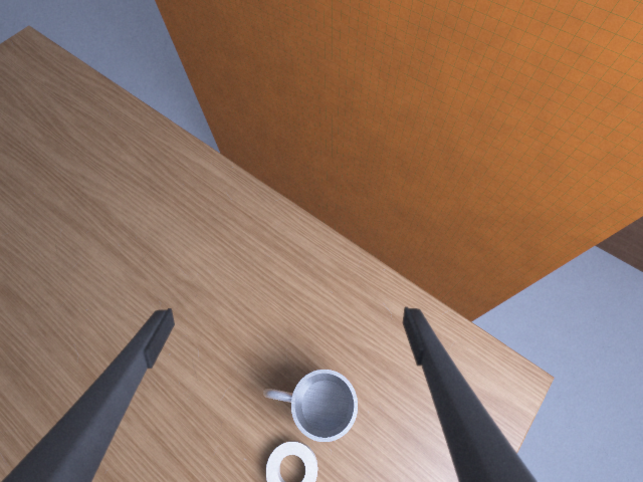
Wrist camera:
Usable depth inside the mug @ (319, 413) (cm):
7.3
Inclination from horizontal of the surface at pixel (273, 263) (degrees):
0
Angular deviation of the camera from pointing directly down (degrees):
24
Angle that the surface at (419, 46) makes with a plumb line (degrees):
0
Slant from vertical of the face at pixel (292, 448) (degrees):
89
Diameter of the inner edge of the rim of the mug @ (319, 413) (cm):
6.3
